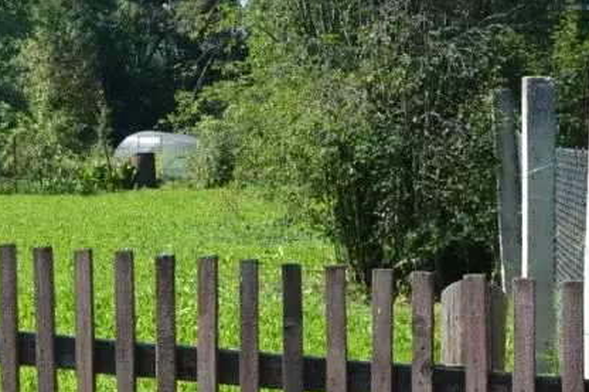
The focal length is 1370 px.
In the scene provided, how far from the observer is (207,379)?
151 inches

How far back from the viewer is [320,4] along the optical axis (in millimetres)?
13544

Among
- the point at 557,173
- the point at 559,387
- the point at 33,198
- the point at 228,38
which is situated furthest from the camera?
the point at 33,198

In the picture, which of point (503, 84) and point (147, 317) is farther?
point (503, 84)

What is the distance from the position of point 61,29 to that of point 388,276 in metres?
50.5

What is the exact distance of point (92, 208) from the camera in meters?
25.1

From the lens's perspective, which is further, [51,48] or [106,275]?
[51,48]

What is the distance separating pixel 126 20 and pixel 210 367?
168 ft

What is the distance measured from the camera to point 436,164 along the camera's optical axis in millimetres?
12508

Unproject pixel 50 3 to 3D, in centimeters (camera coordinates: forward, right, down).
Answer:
(5332, -952, -755)

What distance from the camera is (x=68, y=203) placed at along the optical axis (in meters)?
27.2

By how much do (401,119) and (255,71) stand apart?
1.72 meters

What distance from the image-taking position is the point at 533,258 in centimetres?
852

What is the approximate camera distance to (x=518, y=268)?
34.6 ft

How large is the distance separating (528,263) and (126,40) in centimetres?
4679

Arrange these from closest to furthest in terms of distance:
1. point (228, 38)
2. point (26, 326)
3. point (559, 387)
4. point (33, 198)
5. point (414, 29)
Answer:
point (559, 387), point (26, 326), point (414, 29), point (228, 38), point (33, 198)

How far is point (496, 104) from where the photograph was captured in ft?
38.2

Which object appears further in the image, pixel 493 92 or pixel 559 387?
pixel 493 92

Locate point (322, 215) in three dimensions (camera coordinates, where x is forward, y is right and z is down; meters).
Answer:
(13.62, 0.27, 0.20)

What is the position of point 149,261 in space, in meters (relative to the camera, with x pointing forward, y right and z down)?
(15.63, -1.65, 0.74)

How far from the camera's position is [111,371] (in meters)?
3.96

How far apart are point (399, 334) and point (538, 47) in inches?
168

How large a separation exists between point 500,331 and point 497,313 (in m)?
0.05
